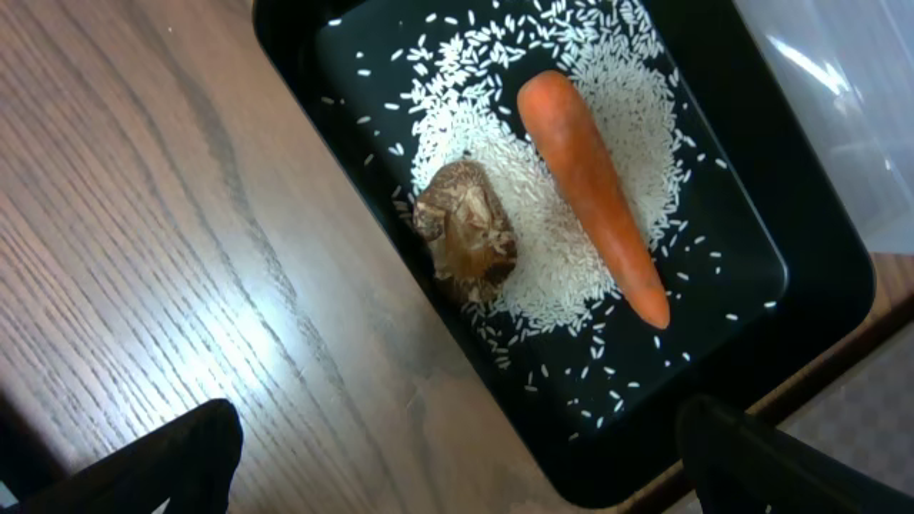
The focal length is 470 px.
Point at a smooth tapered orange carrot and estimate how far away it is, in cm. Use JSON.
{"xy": [557, 116], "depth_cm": 20.9}
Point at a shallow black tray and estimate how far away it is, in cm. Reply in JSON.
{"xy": [786, 240], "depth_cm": 25.0}
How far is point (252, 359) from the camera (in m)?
0.225
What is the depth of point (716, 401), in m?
0.087
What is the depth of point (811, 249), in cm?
24.1
